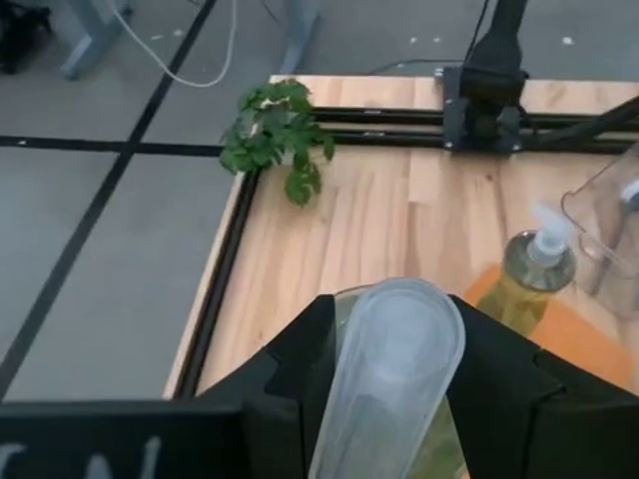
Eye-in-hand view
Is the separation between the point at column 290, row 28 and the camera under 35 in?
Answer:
No.
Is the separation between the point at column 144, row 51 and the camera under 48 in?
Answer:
No.
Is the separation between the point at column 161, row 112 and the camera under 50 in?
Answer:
No.
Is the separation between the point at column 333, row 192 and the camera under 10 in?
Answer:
No.
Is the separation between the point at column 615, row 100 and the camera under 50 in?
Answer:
Yes.
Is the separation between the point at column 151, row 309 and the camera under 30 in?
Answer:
No.
